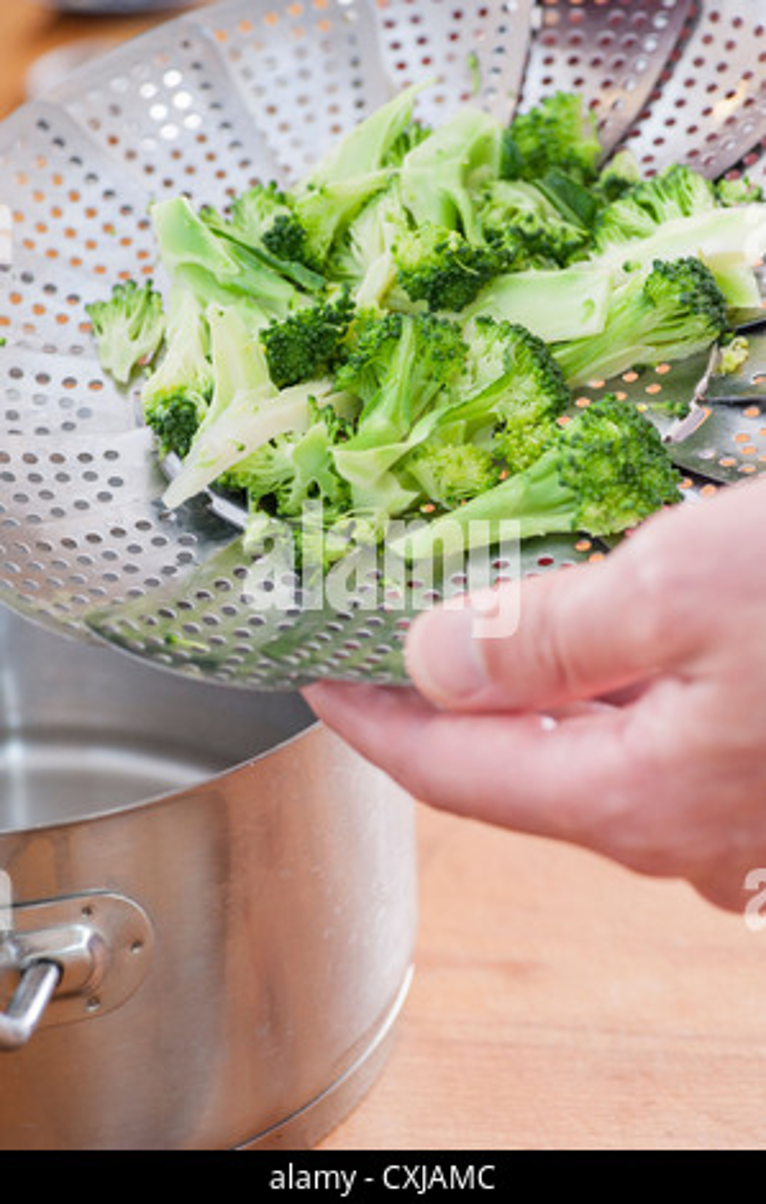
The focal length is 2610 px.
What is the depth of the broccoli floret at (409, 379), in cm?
64.2
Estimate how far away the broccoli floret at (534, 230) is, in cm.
69.6
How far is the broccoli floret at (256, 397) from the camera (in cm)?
64.3
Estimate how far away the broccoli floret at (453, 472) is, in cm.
62.6
